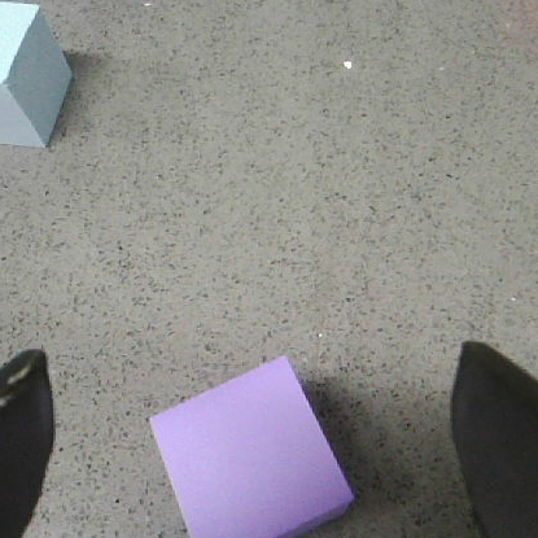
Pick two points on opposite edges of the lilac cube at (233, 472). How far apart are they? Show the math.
True size ≈ 6.0 cm
Edges: (176, 499), (321, 431)
Size in the image = √((321 - 176)² + (499 - 431)²) = 160 px
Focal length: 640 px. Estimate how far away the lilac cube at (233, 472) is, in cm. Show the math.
Distance = focal length · true size / size in the image = 640 · 6.0 / 160 = 24.0 cm
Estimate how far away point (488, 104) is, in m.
0.393
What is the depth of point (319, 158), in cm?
38.2
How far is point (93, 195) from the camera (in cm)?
37.9
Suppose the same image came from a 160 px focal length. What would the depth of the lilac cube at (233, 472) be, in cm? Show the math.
Distance = focal length · true size / size in the image = 160 · 6.0 / 160 = 6.0 cm
